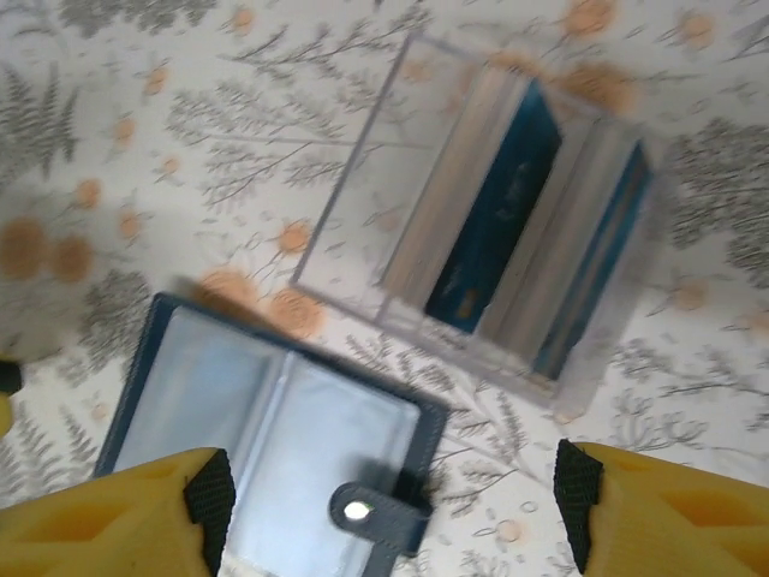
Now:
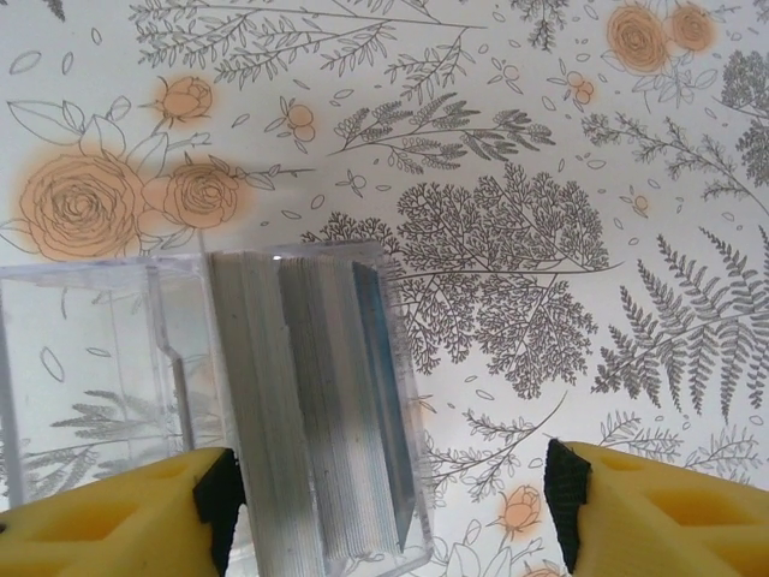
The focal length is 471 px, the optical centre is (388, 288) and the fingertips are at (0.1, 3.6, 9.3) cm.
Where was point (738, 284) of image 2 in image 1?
out of view
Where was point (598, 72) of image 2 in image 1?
out of view
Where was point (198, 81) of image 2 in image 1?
out of view
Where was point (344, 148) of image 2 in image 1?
[738, 55]
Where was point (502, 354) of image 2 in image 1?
out of view
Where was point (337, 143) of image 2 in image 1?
[732, 51]
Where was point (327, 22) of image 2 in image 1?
out of view
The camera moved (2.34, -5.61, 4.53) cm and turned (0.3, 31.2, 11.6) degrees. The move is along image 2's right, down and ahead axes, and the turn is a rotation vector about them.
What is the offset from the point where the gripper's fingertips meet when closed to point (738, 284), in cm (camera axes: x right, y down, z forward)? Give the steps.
Match in image 1: out of view, so can't triangulate
Estimated depth: about 25.2 cm
Right of the camera: about 19.0 cm
Down from the camera: about -0.2 cm
Offset = (right, down, depth) - fingertips = (19.0, -0.2, 25.2) - (0.1, 3.6, 9.3) = (18.9, -3.8, 15.9) cm
Between the fingers? no
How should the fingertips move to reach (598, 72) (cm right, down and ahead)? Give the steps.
Match in image 1: out of view, so can't triangulate
Estimated depth: about 24.3 cm
Right of the camera: about 11.0 cm
Down from the camera: about -11.3 cm
Offset = (right, down, depth) - fingertips = (11.0, -11.3, 24.3) - (0.1, 3.6, 9.3) = (10.9, -14.9, 15.0) cm
Between the fingers? no
